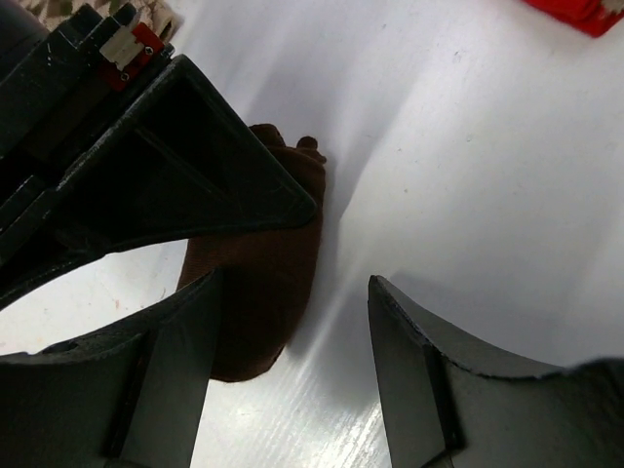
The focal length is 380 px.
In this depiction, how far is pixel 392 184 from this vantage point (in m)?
0.166

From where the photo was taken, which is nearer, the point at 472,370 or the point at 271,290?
the point at 472,370

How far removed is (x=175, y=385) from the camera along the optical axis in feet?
0.323

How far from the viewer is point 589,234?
0.127 metres

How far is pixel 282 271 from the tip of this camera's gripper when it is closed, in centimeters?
0.8

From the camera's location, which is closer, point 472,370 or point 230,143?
point 472,370

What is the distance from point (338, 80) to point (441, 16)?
2.10 inches

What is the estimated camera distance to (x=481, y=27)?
0.159m

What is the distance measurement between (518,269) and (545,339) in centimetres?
2.5

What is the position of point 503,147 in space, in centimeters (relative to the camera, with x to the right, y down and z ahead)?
(7.4, -3.4, 14.6)

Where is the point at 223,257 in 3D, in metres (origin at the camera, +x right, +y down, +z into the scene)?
(-0.034, 0.008, 0.150)

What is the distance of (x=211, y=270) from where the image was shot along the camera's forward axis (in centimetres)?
14.3

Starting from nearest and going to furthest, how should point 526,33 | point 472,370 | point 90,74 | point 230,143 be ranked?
point 472,370 < point 90,74 < point 230,143 < point 526,33

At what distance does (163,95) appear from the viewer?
0.349ft

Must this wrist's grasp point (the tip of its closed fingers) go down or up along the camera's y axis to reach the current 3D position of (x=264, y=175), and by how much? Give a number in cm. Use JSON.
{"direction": "up", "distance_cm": 4.0}

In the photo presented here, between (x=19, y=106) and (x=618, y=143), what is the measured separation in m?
0.179

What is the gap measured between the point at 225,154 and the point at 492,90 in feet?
0.358

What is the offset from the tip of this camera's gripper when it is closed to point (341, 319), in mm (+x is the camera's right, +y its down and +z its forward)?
(19, 18, 16)

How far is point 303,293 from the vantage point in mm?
162

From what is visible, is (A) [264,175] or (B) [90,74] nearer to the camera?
(B) [90,74]

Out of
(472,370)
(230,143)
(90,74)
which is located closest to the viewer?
(472,370)

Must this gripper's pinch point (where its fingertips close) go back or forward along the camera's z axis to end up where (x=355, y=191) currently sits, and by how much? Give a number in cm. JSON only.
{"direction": "forward", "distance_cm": 2.5}

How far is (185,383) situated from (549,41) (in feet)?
0.579

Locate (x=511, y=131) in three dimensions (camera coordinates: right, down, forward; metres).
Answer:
(0.077, -0.041, 0.146)

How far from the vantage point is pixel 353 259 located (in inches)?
6.63

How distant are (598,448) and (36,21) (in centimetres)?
15.2

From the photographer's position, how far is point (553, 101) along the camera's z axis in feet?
0.460
